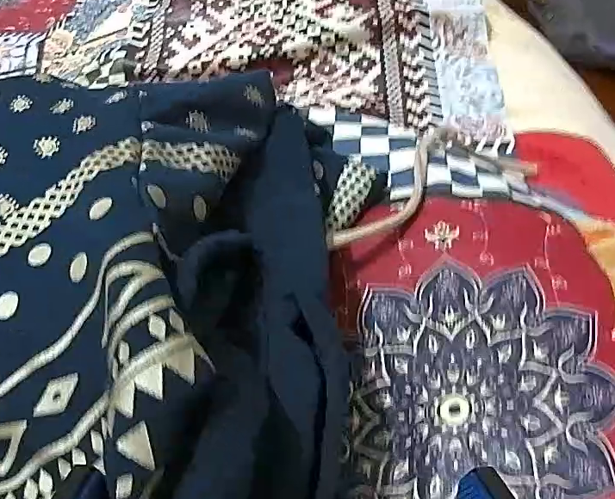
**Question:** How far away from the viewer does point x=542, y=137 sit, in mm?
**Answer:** About 331 millimeters

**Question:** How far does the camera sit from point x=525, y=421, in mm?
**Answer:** About 160 millimeters

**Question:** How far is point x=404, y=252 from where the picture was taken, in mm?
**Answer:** About 221 millimeters

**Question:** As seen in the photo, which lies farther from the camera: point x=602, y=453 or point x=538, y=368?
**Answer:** Point x=538, y=368

